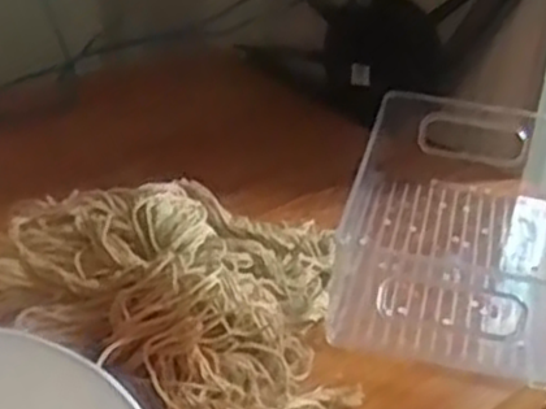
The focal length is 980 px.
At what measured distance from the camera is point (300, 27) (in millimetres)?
931

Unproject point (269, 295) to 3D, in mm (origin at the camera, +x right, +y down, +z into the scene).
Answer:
(-2, 57, 607)

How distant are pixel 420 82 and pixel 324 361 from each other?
1.124ft

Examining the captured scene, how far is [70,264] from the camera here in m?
0.551

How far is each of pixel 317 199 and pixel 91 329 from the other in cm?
30.4

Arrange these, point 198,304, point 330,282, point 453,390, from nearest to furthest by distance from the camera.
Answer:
point 198,304 < point 453,390 < point 330,282

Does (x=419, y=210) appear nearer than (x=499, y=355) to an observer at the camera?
No

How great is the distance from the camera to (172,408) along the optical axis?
1.669ft

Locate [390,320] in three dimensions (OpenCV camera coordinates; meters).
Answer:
(0.074, 0.073, 0.616)

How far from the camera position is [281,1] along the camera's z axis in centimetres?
93.9

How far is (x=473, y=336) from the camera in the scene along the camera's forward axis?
60.4 cm

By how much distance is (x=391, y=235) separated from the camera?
73.1 centimetres

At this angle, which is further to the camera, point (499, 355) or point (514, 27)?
point (514, 27)

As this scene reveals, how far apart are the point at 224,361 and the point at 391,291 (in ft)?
0.563

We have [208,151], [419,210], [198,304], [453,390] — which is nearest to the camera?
[198,304]

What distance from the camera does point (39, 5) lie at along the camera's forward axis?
0.958 metres

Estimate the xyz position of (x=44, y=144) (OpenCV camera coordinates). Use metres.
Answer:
(-0.223, -0.058, 0.959)

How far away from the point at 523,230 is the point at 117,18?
1.782 feet

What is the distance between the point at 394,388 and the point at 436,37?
1.231ft

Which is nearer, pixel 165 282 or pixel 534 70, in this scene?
pixel 165 282

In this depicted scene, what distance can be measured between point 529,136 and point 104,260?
0.384 meters

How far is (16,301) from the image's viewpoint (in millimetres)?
546

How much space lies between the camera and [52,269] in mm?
548
